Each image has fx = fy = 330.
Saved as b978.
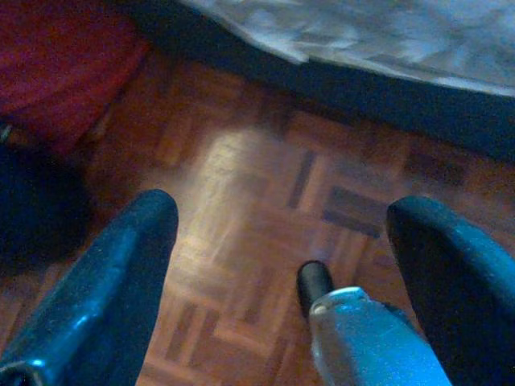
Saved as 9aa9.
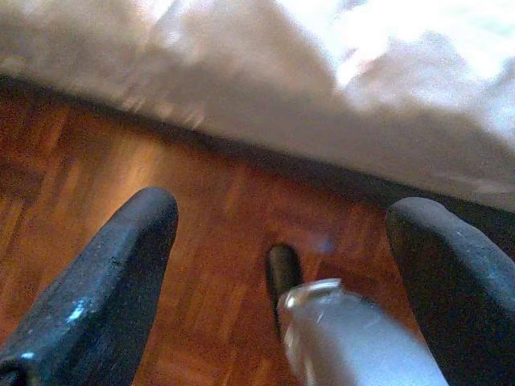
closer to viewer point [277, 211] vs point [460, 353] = point [460, 353]
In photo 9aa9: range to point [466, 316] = 6.6 centimeters
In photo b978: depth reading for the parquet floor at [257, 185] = 63.8 centimeters
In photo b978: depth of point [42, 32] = 45.0 centimeters
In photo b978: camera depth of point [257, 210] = 63.5 centimeters
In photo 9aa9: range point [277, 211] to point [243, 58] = 43.4 centimeters
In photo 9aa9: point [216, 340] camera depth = 64.9 centimeters
